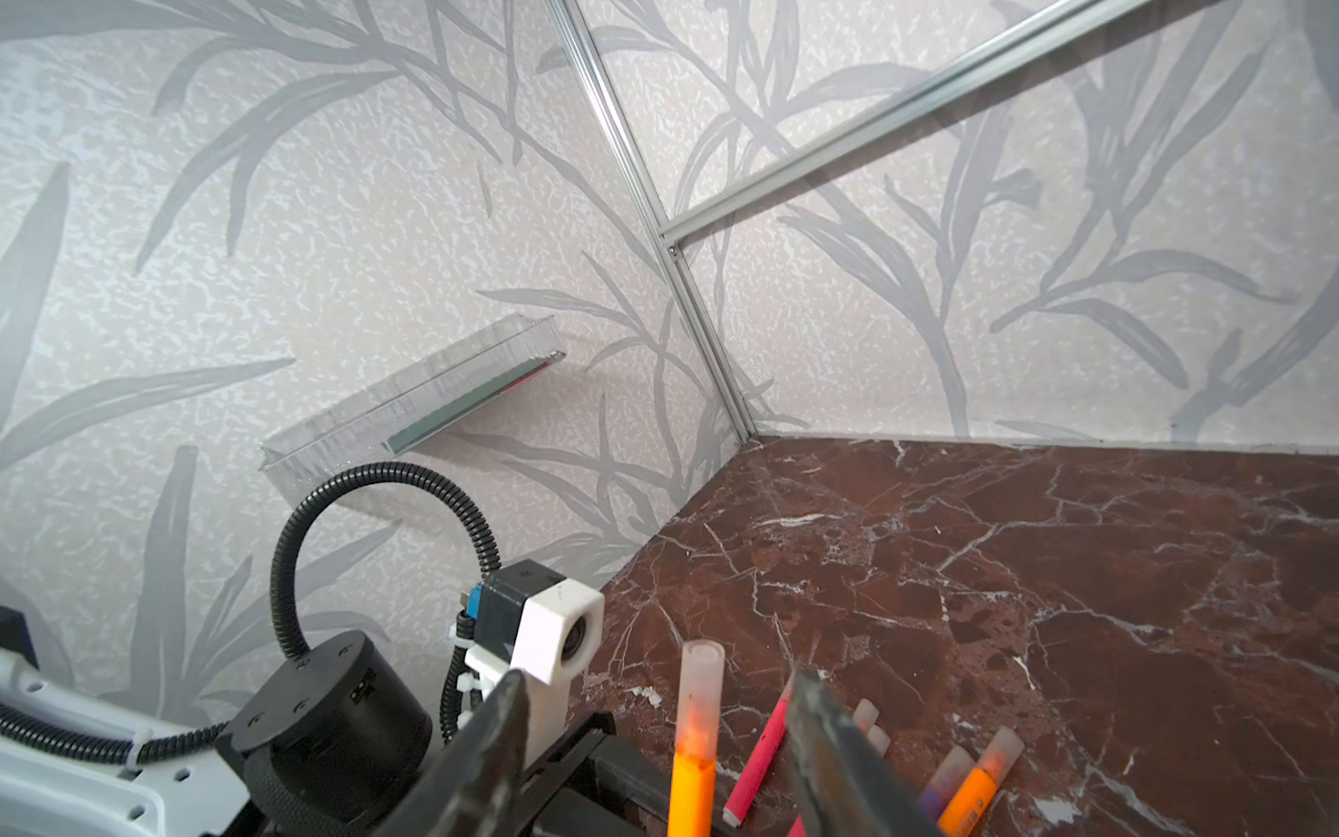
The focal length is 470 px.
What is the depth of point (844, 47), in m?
0.521
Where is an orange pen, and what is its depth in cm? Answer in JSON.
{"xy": [704, 655], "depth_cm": 16.6}
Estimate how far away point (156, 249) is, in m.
0.500
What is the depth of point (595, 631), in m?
0.206
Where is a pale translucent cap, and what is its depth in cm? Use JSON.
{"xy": [1001, 754], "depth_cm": 31.7}
